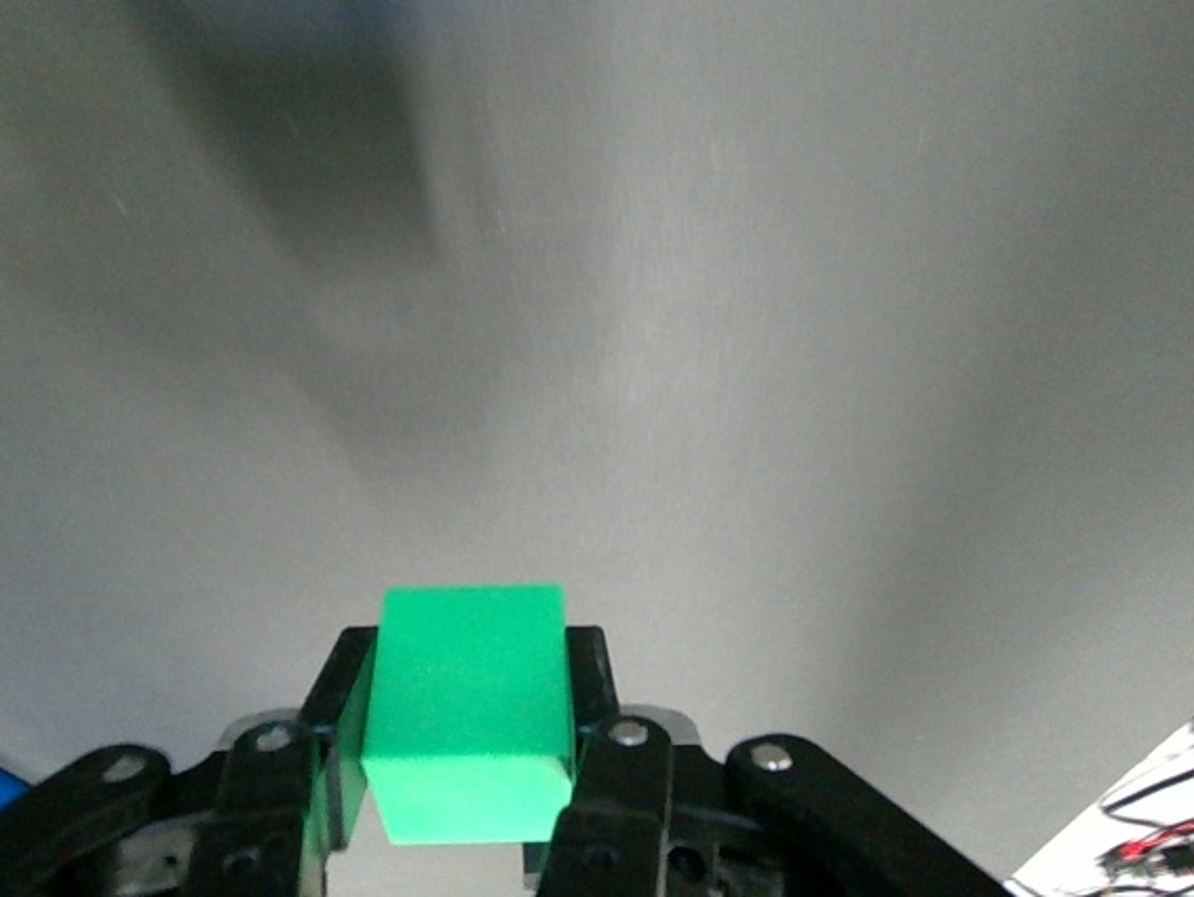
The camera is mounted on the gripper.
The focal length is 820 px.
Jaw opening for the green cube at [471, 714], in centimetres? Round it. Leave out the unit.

3

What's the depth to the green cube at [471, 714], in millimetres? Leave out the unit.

132

